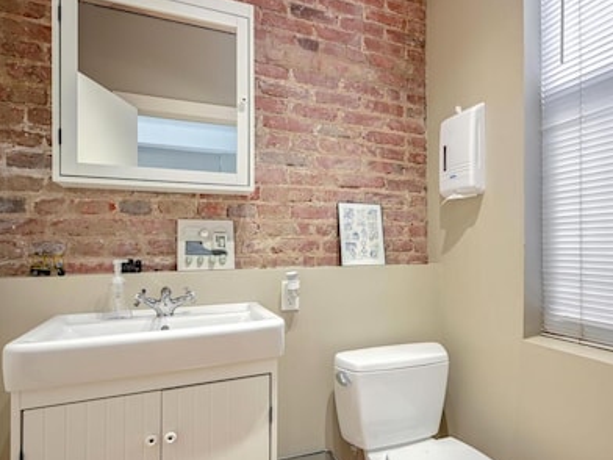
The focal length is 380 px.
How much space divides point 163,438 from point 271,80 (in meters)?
1.42

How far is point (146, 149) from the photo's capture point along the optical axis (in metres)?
1.59

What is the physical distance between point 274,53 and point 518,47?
1015 millimetres

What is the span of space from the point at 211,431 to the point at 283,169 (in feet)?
3.50

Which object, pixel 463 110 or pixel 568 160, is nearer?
pixel 568 160

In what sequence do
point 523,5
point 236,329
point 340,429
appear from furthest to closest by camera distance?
point 340,429 → point 523,5 → point 236,329

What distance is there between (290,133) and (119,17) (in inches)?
28.8

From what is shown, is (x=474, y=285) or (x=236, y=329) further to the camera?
(x=474, y=285)

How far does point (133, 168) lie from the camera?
1551mm

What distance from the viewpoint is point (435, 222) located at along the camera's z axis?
6.23 feet

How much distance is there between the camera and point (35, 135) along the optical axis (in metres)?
1.55

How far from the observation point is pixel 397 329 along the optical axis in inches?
70.4

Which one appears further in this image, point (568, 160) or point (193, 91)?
point (193, 91)

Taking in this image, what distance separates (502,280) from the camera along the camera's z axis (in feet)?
4.73

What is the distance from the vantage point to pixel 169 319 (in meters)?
1.46

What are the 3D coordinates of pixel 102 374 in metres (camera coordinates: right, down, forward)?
(-0.52, 0.39, 1.08)

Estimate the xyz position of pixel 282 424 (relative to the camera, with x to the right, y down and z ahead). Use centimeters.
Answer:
(-9, 84, 162)

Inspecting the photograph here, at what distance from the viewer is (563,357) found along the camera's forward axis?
117cm

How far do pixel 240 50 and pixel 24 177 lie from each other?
0.92 metres

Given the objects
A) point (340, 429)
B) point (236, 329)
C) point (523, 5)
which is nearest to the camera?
point (236, 329)

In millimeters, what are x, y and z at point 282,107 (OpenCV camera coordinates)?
(-87, -538, 1776)

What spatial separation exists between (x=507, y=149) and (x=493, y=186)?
0.16 metres

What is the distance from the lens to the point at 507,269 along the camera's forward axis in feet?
4.66
